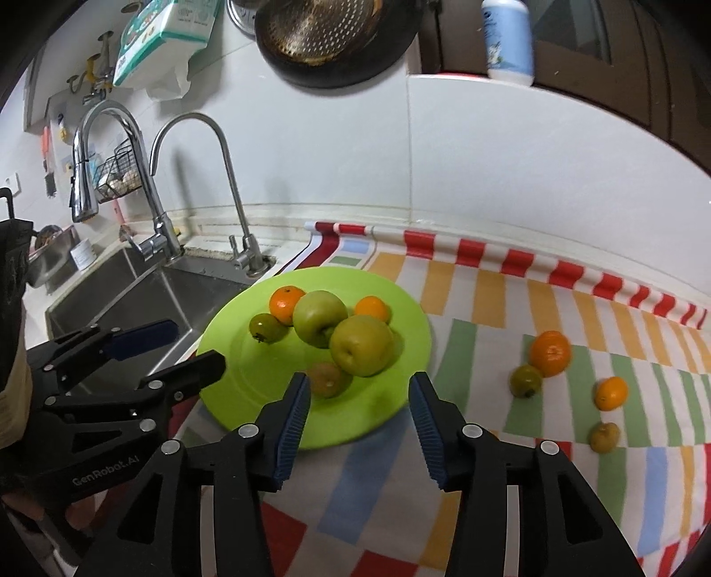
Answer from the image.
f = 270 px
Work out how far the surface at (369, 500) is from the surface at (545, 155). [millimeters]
approximately 383 mm
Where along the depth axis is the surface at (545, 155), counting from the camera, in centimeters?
approximately 23.3 cm
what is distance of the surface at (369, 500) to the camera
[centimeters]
approximately 14.6 cm
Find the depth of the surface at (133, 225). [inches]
approximately 27.2 in
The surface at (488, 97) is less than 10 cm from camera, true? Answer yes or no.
no
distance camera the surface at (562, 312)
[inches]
approximately 10.4 in
